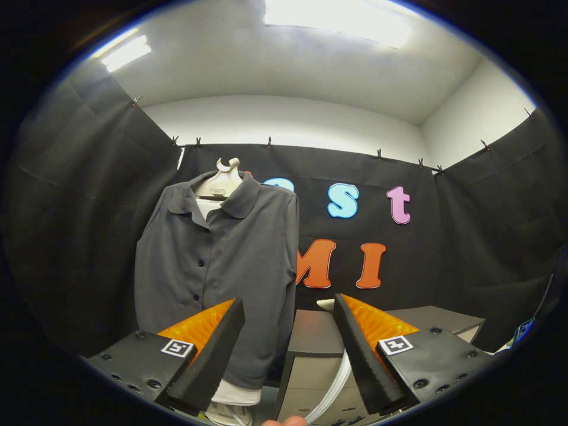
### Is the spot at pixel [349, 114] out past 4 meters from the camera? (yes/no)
no

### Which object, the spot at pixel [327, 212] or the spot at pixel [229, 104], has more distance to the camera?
spot at pixel [229, 104]

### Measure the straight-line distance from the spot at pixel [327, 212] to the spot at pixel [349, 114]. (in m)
1.961

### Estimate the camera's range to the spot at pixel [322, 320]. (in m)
0.501

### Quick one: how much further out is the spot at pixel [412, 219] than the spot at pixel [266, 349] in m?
0.801

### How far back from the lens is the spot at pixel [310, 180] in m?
1.261

